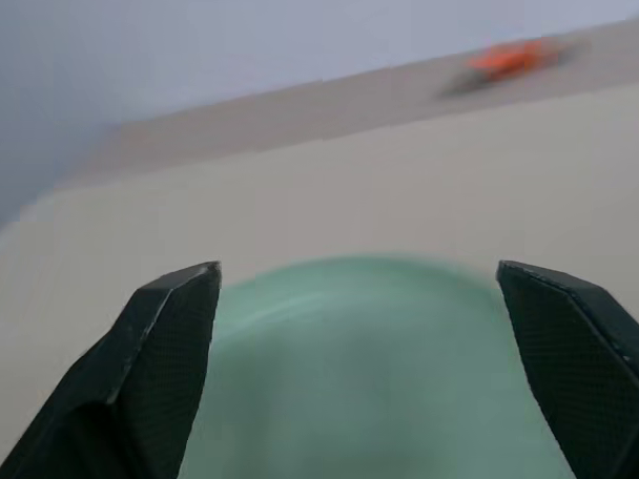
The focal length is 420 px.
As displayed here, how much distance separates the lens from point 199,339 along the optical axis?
0.281 ft

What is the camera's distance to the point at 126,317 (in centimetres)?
6.9

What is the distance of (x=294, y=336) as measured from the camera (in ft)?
0.646

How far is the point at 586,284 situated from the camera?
0.076 metres

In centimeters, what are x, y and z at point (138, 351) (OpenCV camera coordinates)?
(-2.7, 1.7, 6.2)

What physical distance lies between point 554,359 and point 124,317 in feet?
0.254

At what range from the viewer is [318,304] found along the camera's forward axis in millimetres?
211

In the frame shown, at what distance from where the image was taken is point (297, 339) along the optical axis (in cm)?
19.5

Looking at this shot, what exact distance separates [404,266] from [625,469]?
0.156m

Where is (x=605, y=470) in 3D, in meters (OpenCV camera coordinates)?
(0.045, 0.036, 0.064)

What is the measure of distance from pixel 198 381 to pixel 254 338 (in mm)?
117

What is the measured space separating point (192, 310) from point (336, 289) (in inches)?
5.40

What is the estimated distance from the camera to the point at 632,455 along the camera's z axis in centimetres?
5.9

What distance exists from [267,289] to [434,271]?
0.088m

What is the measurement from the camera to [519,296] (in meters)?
0.091

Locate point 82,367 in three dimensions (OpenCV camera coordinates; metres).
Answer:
(-0.035, 0.019, 0.061)

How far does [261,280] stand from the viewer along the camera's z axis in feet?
0.760

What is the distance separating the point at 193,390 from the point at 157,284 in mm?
22
